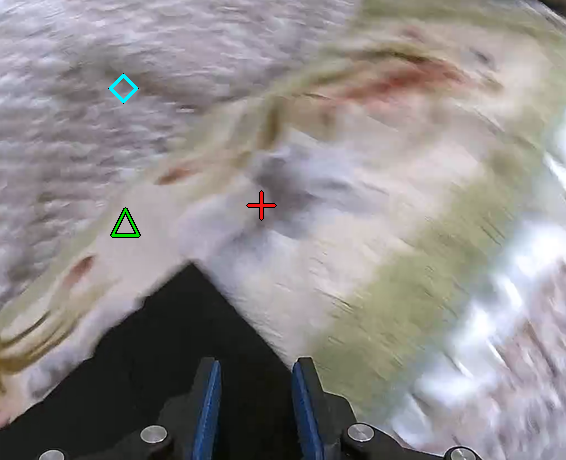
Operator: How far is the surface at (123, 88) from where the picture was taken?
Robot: Its depth is about 0.479m.
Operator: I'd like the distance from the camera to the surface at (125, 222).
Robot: Around 0.407m.
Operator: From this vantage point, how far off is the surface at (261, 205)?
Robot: Close to 0.308m.
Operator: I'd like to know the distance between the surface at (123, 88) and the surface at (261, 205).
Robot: I get 0.360m.
